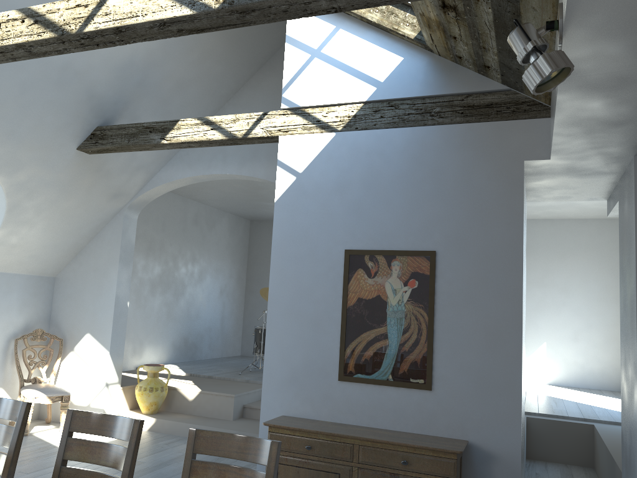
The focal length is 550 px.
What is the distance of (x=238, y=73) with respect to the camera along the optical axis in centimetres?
639

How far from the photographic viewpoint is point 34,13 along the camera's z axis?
11.0 feet

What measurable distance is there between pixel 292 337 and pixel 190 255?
5.96 metres

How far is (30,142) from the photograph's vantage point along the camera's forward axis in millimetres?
5323

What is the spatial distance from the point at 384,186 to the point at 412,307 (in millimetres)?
997

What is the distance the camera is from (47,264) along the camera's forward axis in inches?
274

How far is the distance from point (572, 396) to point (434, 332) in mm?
5273

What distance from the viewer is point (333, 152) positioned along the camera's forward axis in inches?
184

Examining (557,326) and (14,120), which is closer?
(14,120)

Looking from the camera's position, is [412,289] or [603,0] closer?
[603,0]

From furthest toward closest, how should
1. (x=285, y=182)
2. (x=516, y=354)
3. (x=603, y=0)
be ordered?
1. (x=285, y=182)
2. (x=516, y=354)
3. (x=603, y=0)

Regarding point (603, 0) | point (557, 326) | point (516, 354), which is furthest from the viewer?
point (557, 326)

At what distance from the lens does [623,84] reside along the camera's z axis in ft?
8.89

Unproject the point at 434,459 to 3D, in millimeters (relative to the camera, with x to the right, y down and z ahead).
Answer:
(783, 1483, 3721)

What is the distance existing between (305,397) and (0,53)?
129 inches

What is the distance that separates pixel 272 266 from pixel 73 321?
3.68 m

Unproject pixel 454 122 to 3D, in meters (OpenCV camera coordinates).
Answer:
(1.07, -0.91, 4.34)

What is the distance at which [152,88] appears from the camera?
18.9 feet

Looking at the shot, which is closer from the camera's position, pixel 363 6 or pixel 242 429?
pixel 363 6

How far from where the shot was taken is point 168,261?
9505 millimetres

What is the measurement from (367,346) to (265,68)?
3750 millimetres

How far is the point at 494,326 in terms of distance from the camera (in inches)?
158

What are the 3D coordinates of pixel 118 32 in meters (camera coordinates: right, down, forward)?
(-1.15, -1.19, 3.18)
